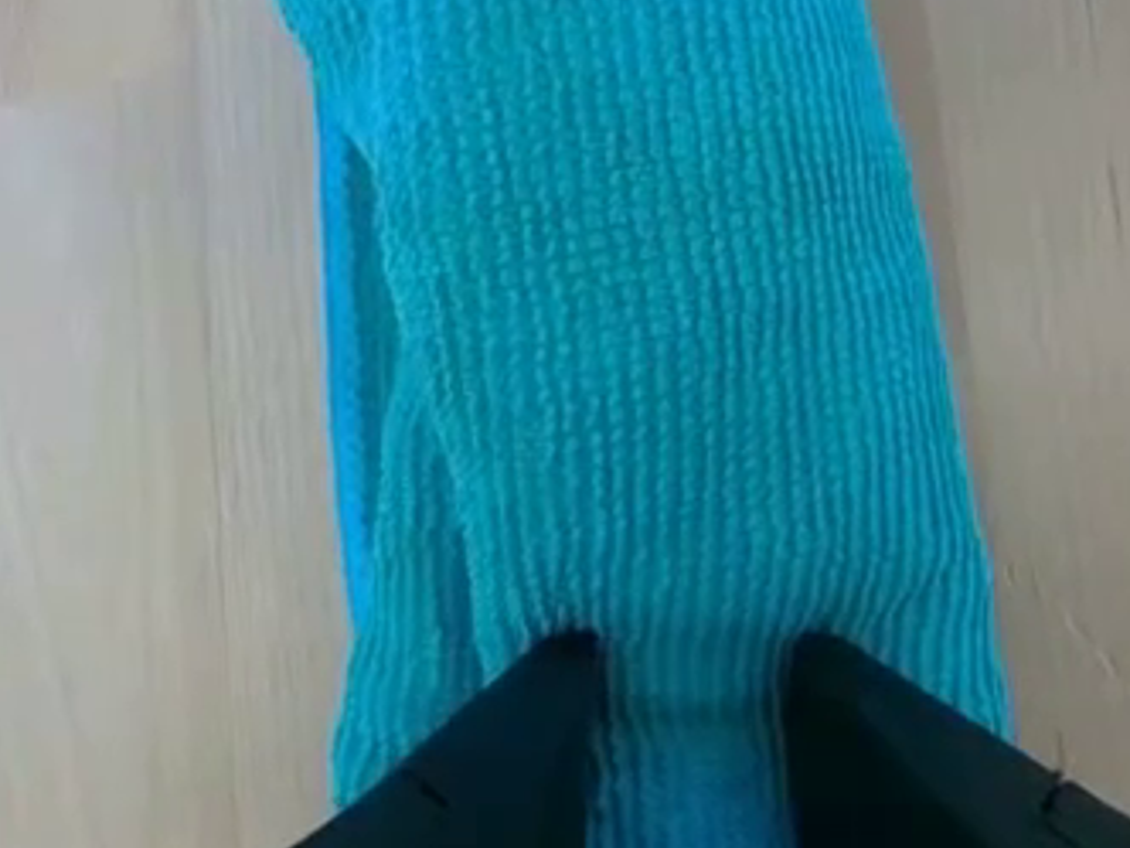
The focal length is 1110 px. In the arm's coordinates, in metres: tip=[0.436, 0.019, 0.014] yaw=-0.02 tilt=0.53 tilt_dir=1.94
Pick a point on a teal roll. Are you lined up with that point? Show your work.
Teal roll: pixel (668, 614)
Spot straight below the gripper: (696, 694)
Offset right in the image: about -0.001 m
Offset up in the image: about 0.008 m
Image right, in the arm's axes = (cos(yaw), sin(yaw)) = (cos(-0.02), sin(-0.02)) = (1.000, -0.020)
Image up, in the arm's axes = (-sin(yaw), cos(yaw)) = (0.020, 1.000)
Move = offset right * image right + offset up * image up = -0.001 * (1.000, -0.020) + 0.008 * (0.020, 1.000) = (-0.001, 0.008) m
Target = tip + move = (0.436, 0.019) + (-0.001, 0.008) = (0.435, 0.027) m
Distance to move = sqrt((-0.001)^2 + 0.008^2) = 0.008 m
Lined up (within 0.02 m)? 0.008 < 0.02, so yes
